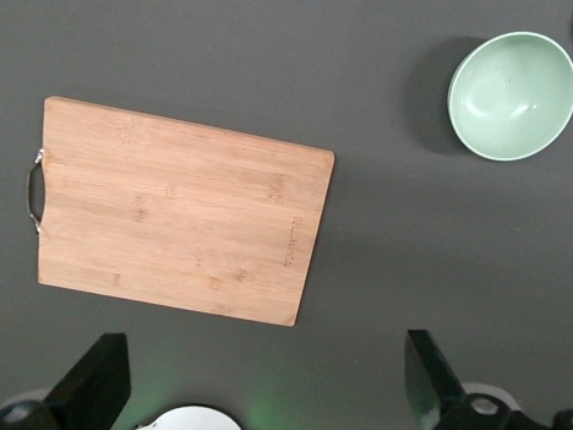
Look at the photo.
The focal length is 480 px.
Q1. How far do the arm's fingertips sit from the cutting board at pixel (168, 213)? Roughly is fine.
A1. around 43 centimetres

